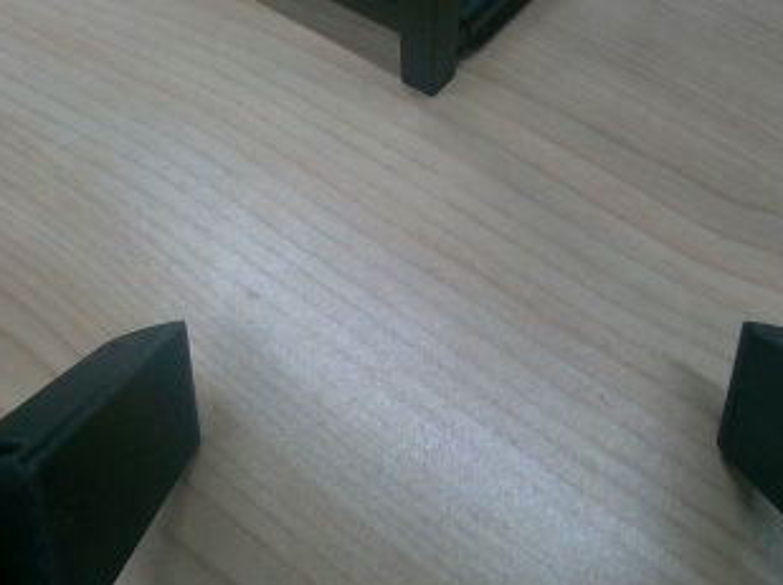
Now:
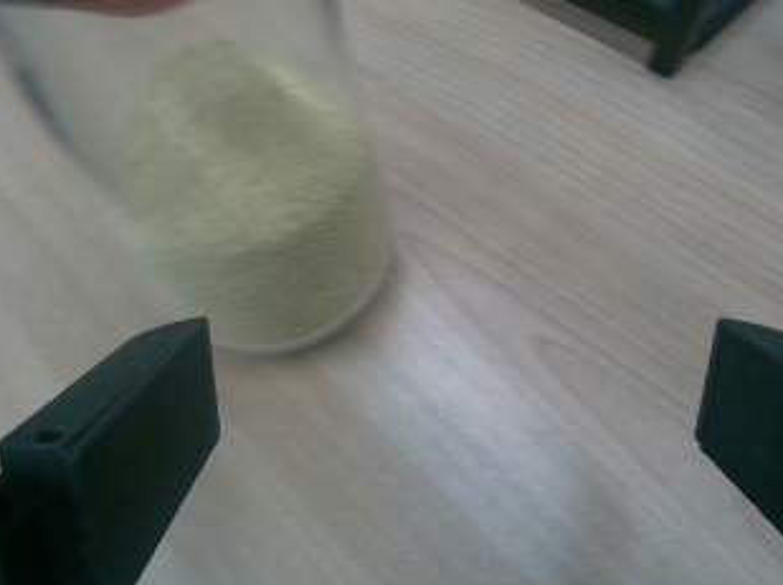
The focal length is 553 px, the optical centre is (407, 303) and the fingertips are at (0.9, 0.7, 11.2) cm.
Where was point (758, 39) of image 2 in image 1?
[564, 29]
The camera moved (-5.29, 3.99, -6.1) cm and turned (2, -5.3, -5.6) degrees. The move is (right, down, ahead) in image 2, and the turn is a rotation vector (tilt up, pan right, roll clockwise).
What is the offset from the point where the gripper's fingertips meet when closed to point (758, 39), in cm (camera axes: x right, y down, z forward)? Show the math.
In image 1: (564, 29)
Lens distortion: too large to triangulate
Depth ≈ 21.8 cm
Right of the camera ≈ 14.0 cm
Down from the camera ≈ -10.5 cm
From the fingertips = (right, down, depth) - fingertips = (14.0, -10.5, 21.8) - (0.9, 0.7, 11.2) = (13.1, -11.2, 10.6) cm
Would the fingertips close on that exact spot? no
